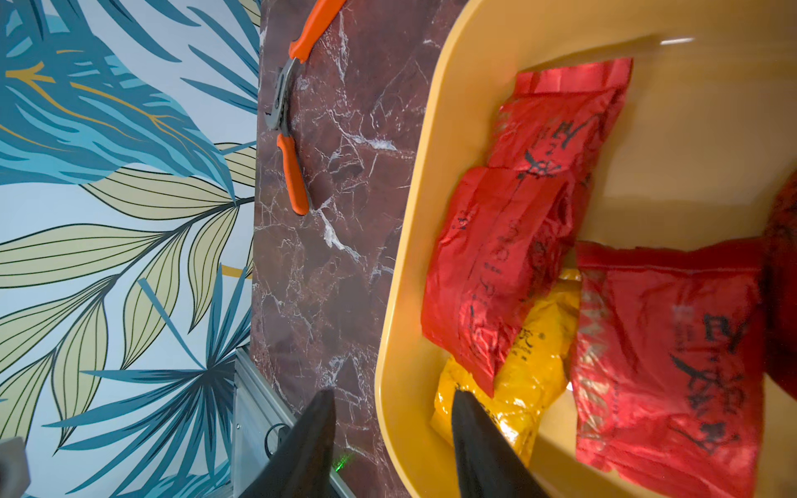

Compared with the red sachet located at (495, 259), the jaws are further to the left in the image.
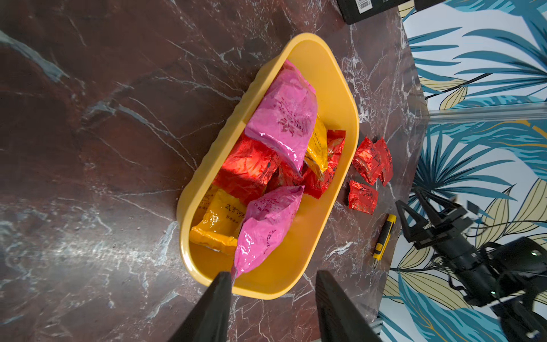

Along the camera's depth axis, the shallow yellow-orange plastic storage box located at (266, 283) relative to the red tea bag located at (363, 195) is closer.
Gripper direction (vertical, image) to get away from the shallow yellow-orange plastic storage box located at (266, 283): up.
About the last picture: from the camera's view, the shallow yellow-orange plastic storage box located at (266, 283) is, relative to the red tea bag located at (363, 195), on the left.
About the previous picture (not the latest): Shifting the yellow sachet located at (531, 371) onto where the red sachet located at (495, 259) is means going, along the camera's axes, 21 mm left, 51 mm up and 11 mm back.
